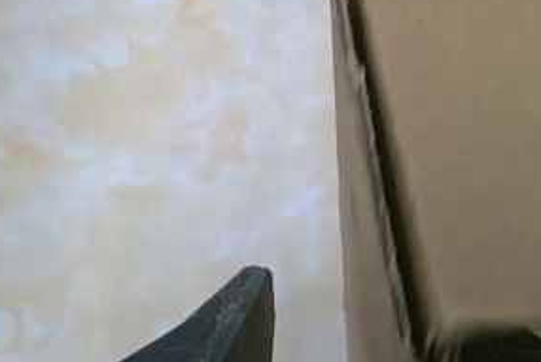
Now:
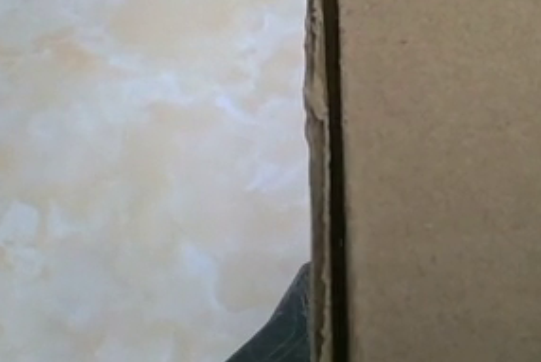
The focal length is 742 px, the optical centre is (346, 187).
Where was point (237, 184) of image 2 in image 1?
[203, 257]
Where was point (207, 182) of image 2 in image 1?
[173, 259]
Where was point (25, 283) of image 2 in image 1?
out of view
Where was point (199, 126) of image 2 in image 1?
[159, 204]
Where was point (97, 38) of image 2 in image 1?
[49, 132]
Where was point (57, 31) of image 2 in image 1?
[9, 130]
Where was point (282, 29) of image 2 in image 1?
[228, 94]
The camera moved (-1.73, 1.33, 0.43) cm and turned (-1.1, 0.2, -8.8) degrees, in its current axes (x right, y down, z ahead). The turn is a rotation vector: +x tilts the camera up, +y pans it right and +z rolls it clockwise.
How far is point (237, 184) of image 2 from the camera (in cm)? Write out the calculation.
Match in image 1: (203, 257)
Lens distortion: small
Without the rotation = (203, 257) rotated by (1.1, -0.2, 8.8) degrees = (193, 220)
Parallax in x = 193 - 237 = -44 px
Pixels from centre = 193 - 346 = -153 px
Depth = (focal length × move right - pixels from centre × move ahead) / parallax = (742 × (-1.73) - (-153) × 0.43) / (-44) = (-1283.66 - (-65.79)) / (-44) = -1217.87 / (-44) = 27.7 cm
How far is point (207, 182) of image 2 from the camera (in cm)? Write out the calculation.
Match in image 1: (173, 259)
Lens distortion: small
Without the rotation = (173, 259) rotated by (1.1, -0.2, 8.8) degrees = (163, 217)
Parallax in x = 163 - 207 = -44 px
Pixels from centre = 163 - 346 = -183 px
Depth = (focal length × move right - pixels from centre × move ahead) / parallax = (742 × (-1.73) - (-183) × 0.43) / (-44) = (-1283.66 - (-78.69)) / (-44) = -1204.97 / (-44) = 27.4 cm
